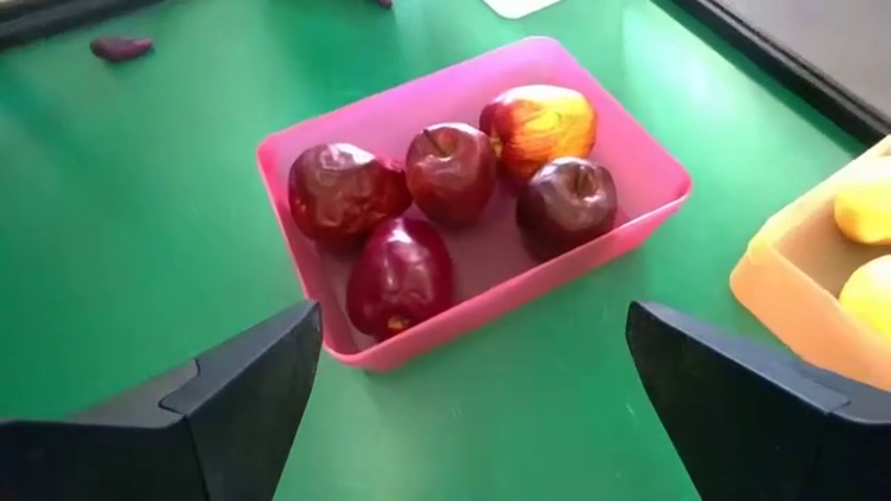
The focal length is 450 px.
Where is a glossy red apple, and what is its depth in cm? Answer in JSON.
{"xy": [450, 159], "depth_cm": 30.3}
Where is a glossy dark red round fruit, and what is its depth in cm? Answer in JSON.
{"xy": [400, 284], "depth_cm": 27.5}
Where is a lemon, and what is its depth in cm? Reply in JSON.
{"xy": [865, 298], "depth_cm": 27.8}
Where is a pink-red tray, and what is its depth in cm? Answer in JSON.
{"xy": [450, 89], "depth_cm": 37.2}
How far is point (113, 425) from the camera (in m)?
0.053
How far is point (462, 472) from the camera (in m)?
0.281
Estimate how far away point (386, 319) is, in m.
0.273
